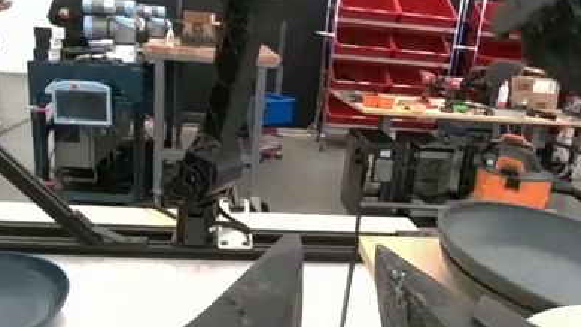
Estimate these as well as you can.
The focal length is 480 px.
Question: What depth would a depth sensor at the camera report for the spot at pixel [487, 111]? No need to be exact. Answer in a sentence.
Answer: From the lens, the spot at pixel [487, 111] is about 10 feet away.

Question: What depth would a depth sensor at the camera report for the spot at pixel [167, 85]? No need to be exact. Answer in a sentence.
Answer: From the lens, the spot at pixel [167, 85] is about 9 feet away.

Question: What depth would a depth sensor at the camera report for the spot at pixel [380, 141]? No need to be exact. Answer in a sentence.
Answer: From the lens, the spot at pixel [380, 141] is about 10 feet away.

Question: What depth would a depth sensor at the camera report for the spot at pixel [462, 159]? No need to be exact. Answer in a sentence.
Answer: From the lens, the spot at pixel [462, 159] is about 10 feet away.

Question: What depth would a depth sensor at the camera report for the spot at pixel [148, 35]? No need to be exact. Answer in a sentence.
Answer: From the lens, the spot at pixel [148, 35] is about 9 feet away.

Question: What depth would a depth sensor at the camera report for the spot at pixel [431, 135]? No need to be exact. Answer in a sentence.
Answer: From the lens, the spot at pixel [431, 135] is about 11 feet away.

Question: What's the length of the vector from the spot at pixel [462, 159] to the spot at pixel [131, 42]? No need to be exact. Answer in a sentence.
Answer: Between the spot at pixel [462, 159] and the spot at pixel [131, 42], the distance is 7 feet.

